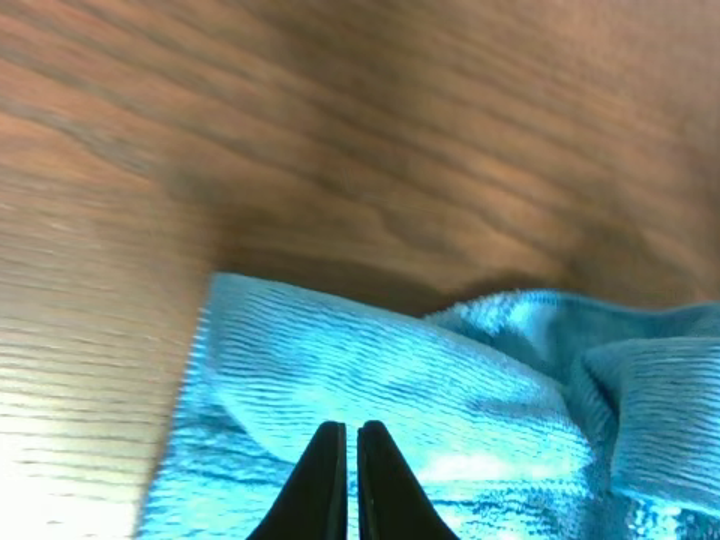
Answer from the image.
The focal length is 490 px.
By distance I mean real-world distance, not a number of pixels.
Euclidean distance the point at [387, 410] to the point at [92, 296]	10.0 cm.
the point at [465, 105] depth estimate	19.9 cm.
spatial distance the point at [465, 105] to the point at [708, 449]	14.4 cm.
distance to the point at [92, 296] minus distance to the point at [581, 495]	-3.9 cm.
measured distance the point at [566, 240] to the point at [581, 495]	10.4 cm.
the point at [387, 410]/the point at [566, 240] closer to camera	The point at [387, 410].
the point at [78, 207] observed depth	14.9 cm.
